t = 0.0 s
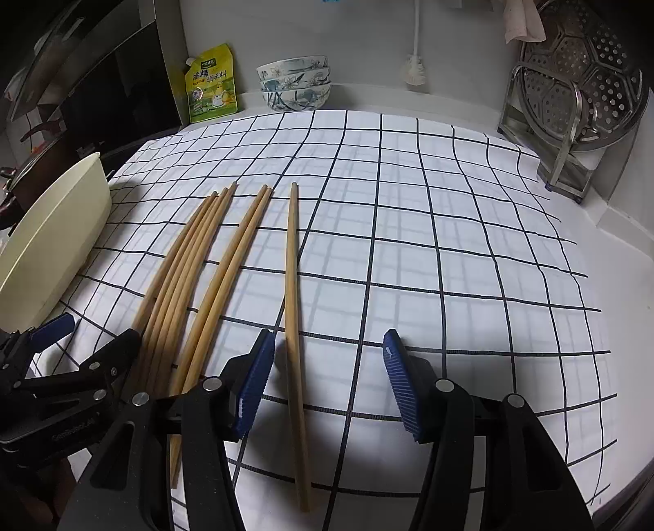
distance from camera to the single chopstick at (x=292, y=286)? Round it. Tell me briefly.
Depth: 15 cm.
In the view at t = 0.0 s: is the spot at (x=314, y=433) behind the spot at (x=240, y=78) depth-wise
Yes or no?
No.
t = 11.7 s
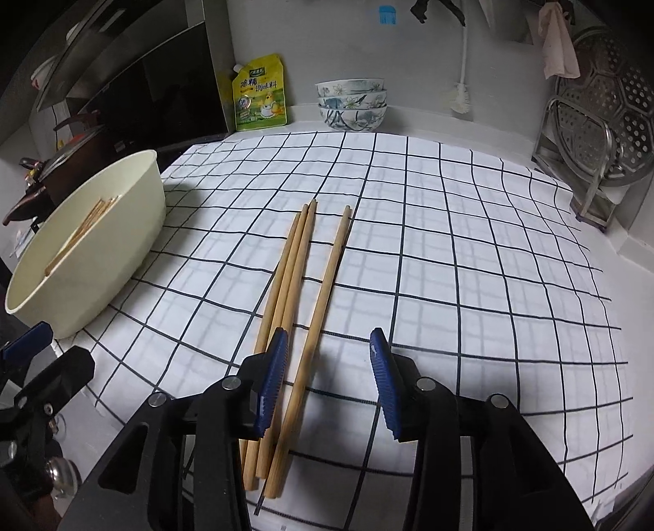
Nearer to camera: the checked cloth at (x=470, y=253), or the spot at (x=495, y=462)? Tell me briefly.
It's the spot at (x=495, y=462).
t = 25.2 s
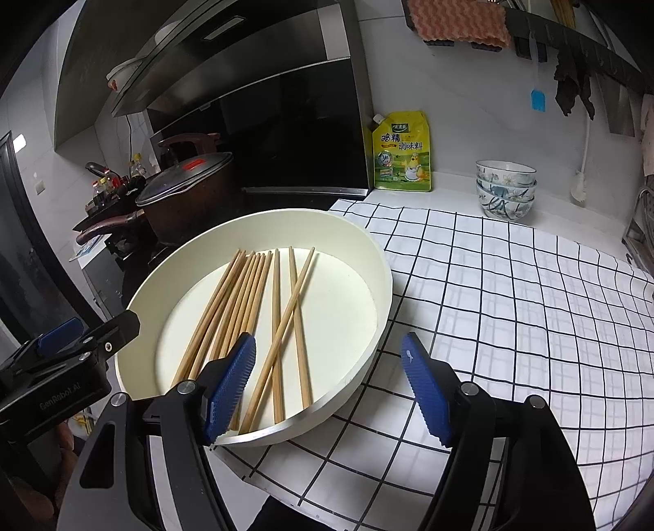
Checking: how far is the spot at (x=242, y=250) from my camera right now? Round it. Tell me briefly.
Maybe 35 cm.
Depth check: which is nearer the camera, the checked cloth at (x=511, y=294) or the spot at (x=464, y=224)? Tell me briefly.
The nearer one is the checked cloth at (x=511, y=294).
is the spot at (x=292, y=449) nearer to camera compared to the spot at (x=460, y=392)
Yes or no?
No.
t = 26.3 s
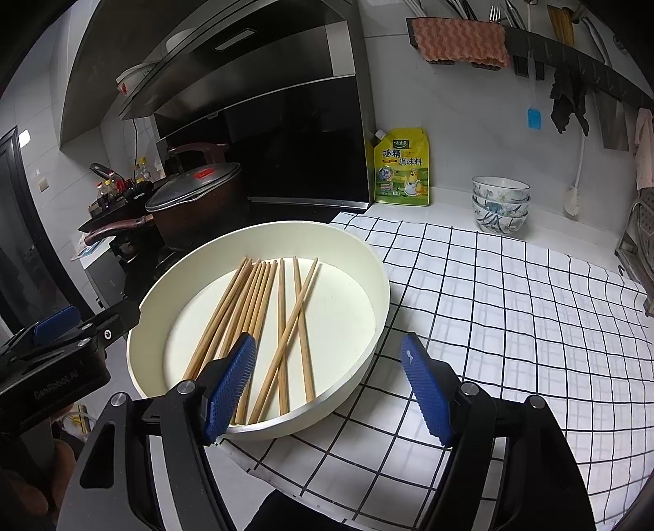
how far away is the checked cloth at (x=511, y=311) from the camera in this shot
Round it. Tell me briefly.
That's 26 cm.
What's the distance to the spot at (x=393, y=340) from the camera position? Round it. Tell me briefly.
Looks like 27 cm.
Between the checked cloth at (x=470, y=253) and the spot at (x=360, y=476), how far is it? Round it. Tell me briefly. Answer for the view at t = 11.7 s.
approx 19 cm
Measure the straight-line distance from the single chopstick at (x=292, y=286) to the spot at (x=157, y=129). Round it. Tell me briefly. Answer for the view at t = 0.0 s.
I get 58 cm.
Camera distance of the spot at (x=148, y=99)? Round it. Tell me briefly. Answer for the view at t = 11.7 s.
About 39 cm.
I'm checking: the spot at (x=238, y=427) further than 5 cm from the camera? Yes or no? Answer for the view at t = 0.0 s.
Yes.
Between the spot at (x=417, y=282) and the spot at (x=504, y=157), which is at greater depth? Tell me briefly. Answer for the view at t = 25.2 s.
The spot at (x=504, y=157) sits farther back.
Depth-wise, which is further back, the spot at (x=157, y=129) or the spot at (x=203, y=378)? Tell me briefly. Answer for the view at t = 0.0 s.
My answer is the spot at (x=157, y=129).
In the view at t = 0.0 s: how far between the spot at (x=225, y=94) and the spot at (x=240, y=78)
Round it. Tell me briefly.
Best guess: 5 cm.
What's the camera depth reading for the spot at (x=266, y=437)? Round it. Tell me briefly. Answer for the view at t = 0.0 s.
Roughly 10 cm from the viewpoint.
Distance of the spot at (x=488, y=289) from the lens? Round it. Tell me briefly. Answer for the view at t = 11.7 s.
17 cm from the camera.
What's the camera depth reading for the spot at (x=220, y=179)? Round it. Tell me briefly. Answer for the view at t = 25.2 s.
The depth is 34 cm.
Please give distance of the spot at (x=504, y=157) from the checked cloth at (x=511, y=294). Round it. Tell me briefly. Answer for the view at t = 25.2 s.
I get 32 cm.
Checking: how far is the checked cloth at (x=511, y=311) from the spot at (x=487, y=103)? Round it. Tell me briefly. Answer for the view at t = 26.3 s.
Just about 40 cm.
